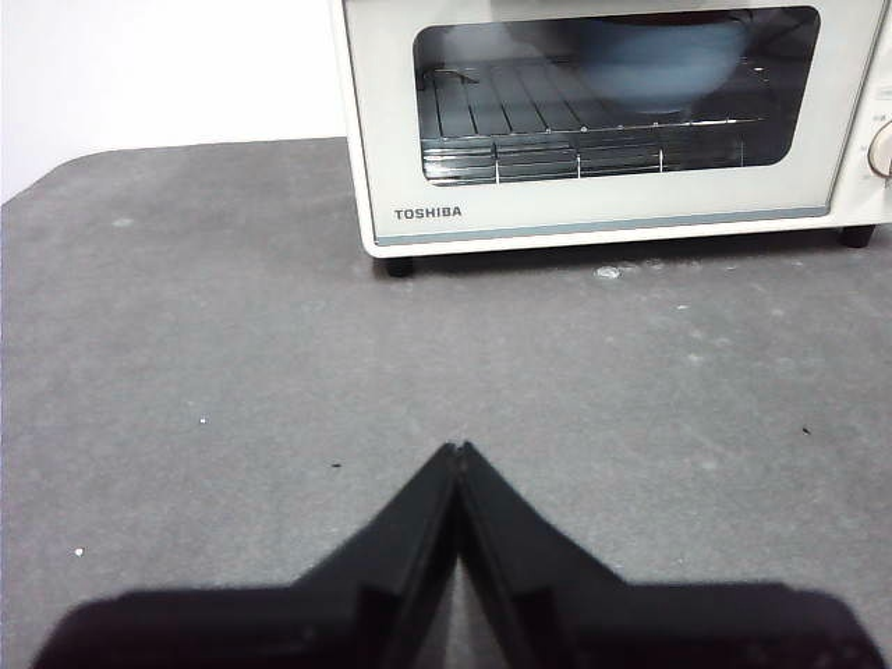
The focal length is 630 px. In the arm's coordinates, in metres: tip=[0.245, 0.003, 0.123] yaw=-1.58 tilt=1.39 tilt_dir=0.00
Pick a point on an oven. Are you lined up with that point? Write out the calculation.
Oven: at (600, 117)
Where the gripper would land if lowered vertically: below the picture
Offset right in the picture ≈ 0.082 m
Offset up in the picture ≈ 0.292 m
Picture right, in the arm's axes = (cos(yaw), sin(yaw)) = (cos(-1.58), sin(-1.58)) = (-0.009, -1.000)
Picture up, in the arm's axes = (-sin(yaw), cos(yaw)) = (1.000, -0.009)
Move = offset right × picture right + offset up × picture up = 0.082 × (-0.009, -1.000) + 0.292 × (1.000, -0.009) = (0.291, -0.085) m
New position = tip + move = (0.245, 0.003) + (0.291, -0.085) = (0.536, -0.082) m
Distance to move = √(0.291² + (-0.085)²) = 0.303 m
Lined up (within 0.02 m)? 0.303 ≥ 0.02, so no
